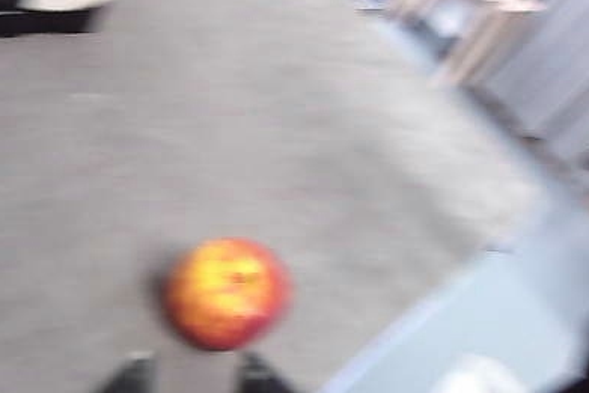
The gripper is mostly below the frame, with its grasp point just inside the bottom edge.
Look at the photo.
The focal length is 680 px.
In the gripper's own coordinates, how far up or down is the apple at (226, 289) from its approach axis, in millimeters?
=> The gripper should go 104 mm down.
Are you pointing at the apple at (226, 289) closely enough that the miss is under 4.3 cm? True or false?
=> False.
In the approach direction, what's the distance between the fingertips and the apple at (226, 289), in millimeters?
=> About 263 mm, forward only.
